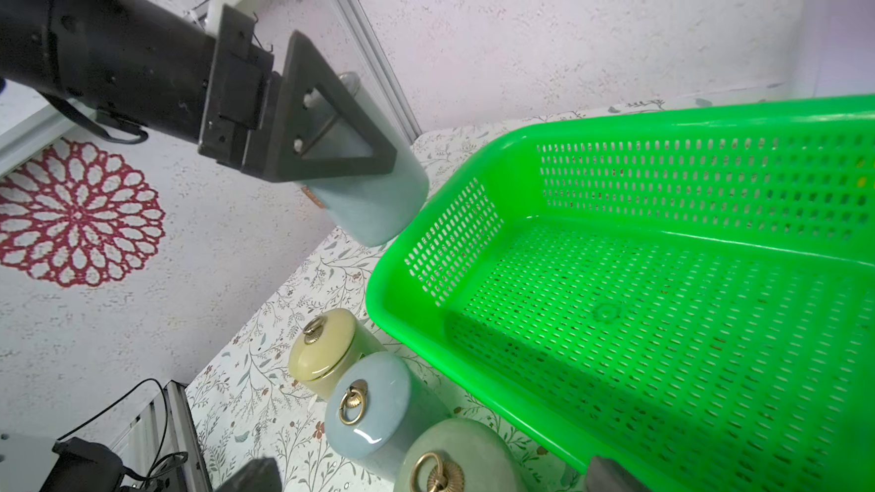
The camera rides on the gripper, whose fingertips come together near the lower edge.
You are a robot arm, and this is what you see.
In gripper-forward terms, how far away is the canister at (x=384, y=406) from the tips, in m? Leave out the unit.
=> 0.120
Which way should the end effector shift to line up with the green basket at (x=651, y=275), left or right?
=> right
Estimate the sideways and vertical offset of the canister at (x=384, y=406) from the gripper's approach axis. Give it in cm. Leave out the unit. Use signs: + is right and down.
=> -3.6, 9.2
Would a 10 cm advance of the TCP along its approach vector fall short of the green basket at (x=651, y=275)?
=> Yes.
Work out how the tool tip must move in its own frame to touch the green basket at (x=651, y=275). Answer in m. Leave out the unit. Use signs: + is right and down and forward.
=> 0.199, 0.036, 0.216
